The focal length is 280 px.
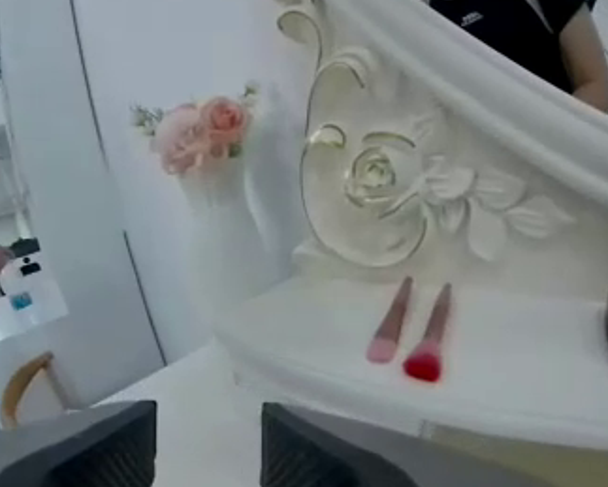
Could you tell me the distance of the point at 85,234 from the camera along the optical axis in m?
0.662

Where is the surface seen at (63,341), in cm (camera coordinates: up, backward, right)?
(-28.3, -58.6, -67.1)

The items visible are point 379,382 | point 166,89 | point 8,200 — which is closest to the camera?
point 379,382

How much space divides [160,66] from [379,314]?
514 mm

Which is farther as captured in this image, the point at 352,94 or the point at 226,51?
the point at 226,51

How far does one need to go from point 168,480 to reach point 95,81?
95.3 centimetres

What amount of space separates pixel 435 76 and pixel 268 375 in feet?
0.770

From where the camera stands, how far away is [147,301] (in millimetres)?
823

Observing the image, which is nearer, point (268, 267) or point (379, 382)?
point (379, 382)

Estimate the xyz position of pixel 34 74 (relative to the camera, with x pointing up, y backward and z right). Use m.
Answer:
(0.536, -0.522, -0.734)

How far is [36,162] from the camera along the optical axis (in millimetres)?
545

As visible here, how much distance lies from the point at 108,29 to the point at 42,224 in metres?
0.555

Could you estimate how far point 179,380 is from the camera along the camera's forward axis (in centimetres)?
29.6

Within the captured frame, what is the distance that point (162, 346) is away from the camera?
858mm

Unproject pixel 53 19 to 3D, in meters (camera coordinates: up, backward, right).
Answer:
(0.762, -0.547, -0.721)

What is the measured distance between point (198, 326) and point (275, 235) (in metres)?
0.399

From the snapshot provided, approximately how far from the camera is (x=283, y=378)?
178mm

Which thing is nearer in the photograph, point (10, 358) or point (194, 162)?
point (194, 162)

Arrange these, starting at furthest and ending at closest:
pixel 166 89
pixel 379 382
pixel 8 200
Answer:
pixel 8 200 → pixel 166 89 → pixel 379 382

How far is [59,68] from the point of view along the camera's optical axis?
1.904 feet

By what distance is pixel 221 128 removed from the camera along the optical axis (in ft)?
0.730

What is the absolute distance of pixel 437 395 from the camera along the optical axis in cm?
12.7

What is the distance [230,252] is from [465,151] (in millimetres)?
223
